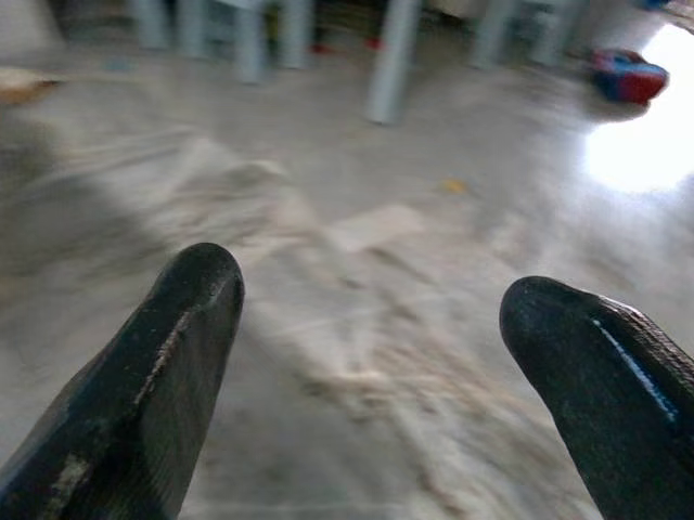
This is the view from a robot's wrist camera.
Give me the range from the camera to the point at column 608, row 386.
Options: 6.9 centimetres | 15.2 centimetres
6.9 centimetres

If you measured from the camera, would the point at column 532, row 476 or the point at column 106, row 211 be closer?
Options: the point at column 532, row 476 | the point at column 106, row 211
the point at column 532, row 476

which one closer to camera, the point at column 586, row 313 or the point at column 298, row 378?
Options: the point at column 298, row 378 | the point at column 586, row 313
the point at column 586, row 313

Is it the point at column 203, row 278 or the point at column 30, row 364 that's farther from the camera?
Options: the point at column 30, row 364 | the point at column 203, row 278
the point at column 30, row 364

